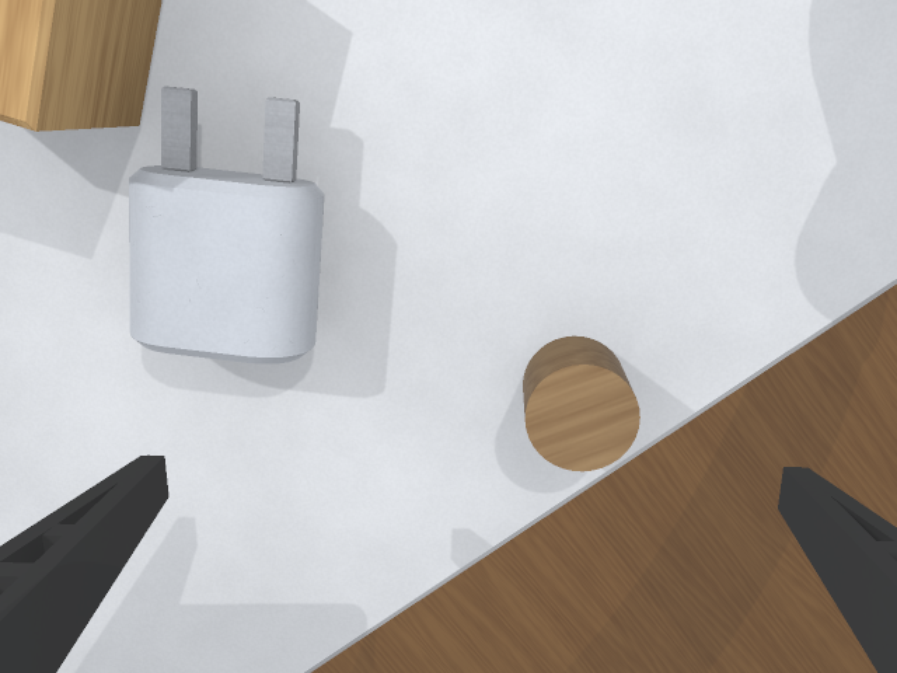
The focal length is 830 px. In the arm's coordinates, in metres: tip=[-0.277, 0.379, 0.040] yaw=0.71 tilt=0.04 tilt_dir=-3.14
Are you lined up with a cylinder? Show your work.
Cylinder: at (579, 404)
Going straight down, the gripper lands at: (479, 377)
Offset right in the image ~ 0.021 m
Offset up in the image ~ 0.002 m
Image right, in the arm's axes = (cos(yaw), sin(yaw)) = (cos(0.71), sin(0.71)) = (0.758, 0.652)
Image up, in the arm's axes = (-sin(yaw), cos(yaw)) = (-0.652, 0.758)
Move = offset right * image right + offset up * image up = 0.021 * (0.758, 0.652) + 0.002 * (-0.652, 0.758) = (0.015, 0.015) m
Target = tip + move = (-0.277, 0.379) + (0.015, 0.015) = (-0.262, 0.394) m
Length of the move = sqrt(0.015**2 + 0.015**2) = 0.021 m
Lined up (within 0.02 m)? 0.021 >= 0.02, so no
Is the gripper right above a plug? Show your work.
Plug: at (224, 246)
Going straight down, the gripper lands at: (479, 377)
Offset right in the image ~ -0.053 m
Offset up in the image ~ 0.035 m
Image right, in the arm's axes = (cos(yaw), sin(yaw)) = (cos(0.71), sin(0.71)) = (0.758, 0.652)
Image up, in the arm's axes = (-sin(yaw), cos(yaw)) = (-0.652, 0.758)
Move = offset right * image right + offset up * image up = -0.053 * (0.758, 0.652) + 0.035 * (-0.652, 0.758) = (-0.063, -0.008) m
Target = tip + move = (-0.277, 0.379) + (-0.063, -0.008) = (-0.340, 0.371) m
Length of the move = sqrt((-0.063)**2 + (-0.008)**2) = 0.064 m
Lined up (within 0.02 m)? 0.064 >= 0.02, so no
